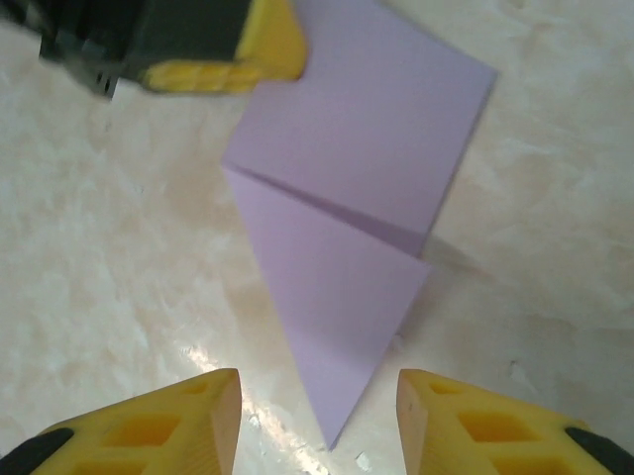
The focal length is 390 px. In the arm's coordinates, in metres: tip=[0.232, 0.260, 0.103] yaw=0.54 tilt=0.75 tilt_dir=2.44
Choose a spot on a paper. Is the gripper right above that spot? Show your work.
Paper: at (342, 158)
Where the gripper would land: (372, 367)
Gap right in the picture ~ -0.008 m
Gap up in the picture ~ 0.095 m
Picture right, in the arm's axes = (cos(yaw), sin(yaw)) = (cos(0.54), sin(0.54)) = (0.858, 0.514)
Picture up, in the arm's axes = (-sin(yaw), cos(yaw)) = (-0.514, 0.858)
Move = gap right * picture right + gap up * picture up = -0.008 * (0.858, 0.514) + 0.095 * (-0.514, 0.858) = (-0.056, 0.077) m
Target = tip + move = (0.232, 0.260) + (-0.056, 0.077) = (0.176, 0.337) m
Distance to move = sqrt((-0.056)**2 + 0.077**2) = 0.095 m
Lined up (within 0.02 m)? 0.095 >= 0.02, so no
